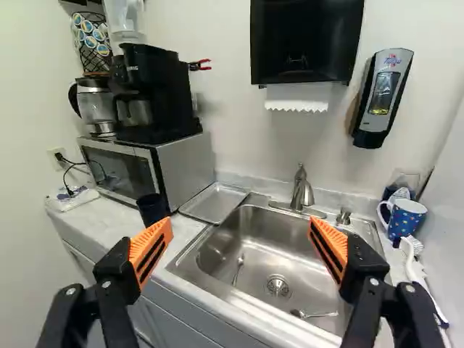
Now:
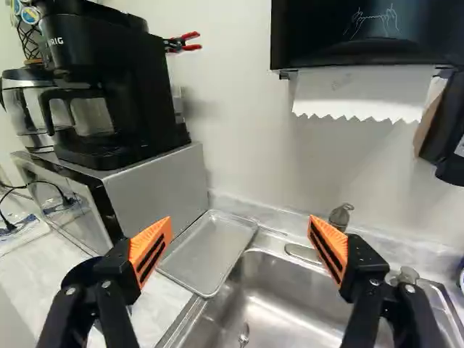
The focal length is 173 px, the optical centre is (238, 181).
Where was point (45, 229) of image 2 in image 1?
[95, 195]
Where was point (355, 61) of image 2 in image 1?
[291, 81]
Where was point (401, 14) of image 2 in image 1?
[308, 59]
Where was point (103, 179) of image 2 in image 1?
[156, 147]
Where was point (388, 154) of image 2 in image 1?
[330, 134]
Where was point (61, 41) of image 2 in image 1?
[136, 68]
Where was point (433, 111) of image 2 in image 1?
[354, 105]
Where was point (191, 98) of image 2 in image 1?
[202, 101]
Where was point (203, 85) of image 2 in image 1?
[210, 91]
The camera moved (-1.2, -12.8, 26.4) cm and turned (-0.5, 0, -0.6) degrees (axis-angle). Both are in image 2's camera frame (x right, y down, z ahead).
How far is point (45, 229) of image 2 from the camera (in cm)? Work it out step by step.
Same point in image 1: (95, 195)
Lens distortion: too large to triangulate
Depth: about 65.4 cm
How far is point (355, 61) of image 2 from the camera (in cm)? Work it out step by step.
Same point in image 1: (291, 81)
Lens distortion: small
Without the rotation = (291, 81) rotated by (0.5, 0, 0.6) degrees = (292, 80)
Shift in x = 292 - 355 = -63 px
Pixels from centre = 292 - 238 = 54 px
Depth = (focal length * move right - pixels from centre * move ahead) / shift = (173 * (-1.2) - 54 * 26.4) / (-63) = (-207.6 - 1425.6) / (-63) = -1633.2 / (-63) = 25.9 cm
